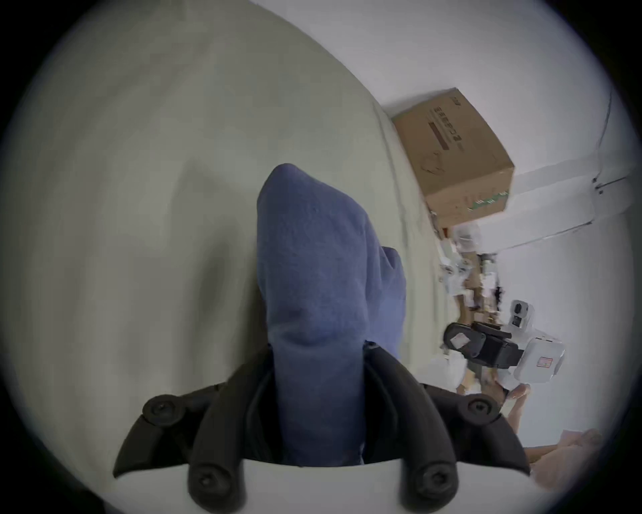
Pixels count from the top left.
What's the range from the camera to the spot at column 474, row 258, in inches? approx. 56.1 in
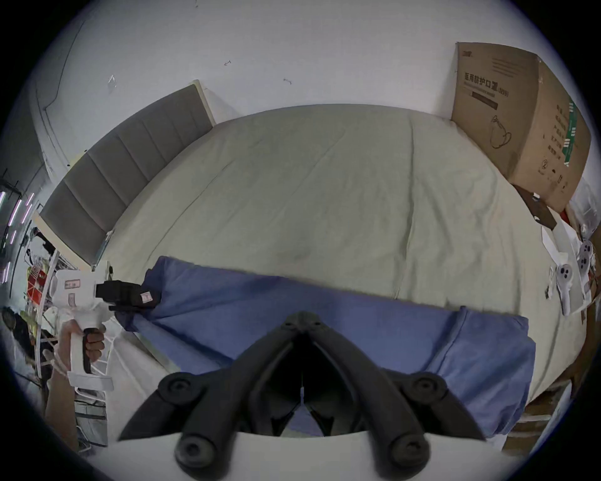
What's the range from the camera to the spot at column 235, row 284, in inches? approx. 9.1 in
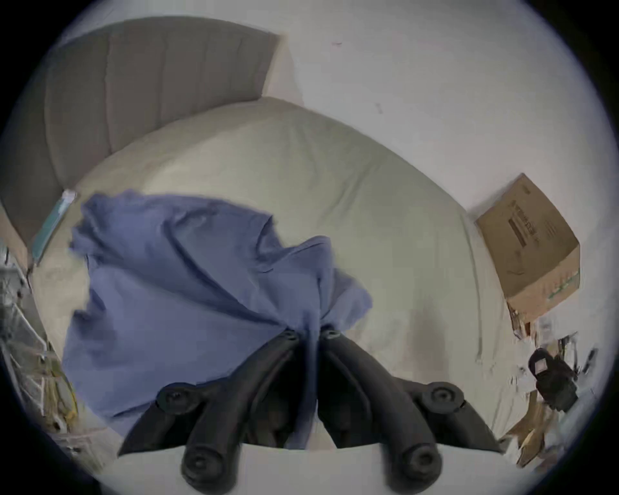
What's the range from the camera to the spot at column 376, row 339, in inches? approx. 8.6 in
